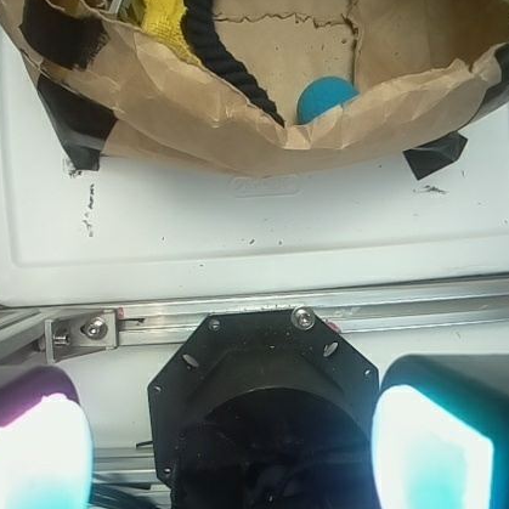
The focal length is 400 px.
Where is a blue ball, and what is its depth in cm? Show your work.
Location: (326, 94)
Endpoints: (297, 109), (348, 81)
Size in pixels = sqrt((348 - 297)^2 + (109 - 81)^2) = 58 px
Actual size: about 3.7 cm
Distance from the camera = focal length * actual size / size in pixels = 400 * 3.7 / 58 = 25.5 cm
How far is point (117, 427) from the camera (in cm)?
28.4
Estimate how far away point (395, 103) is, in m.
0.16
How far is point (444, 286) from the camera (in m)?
0.28
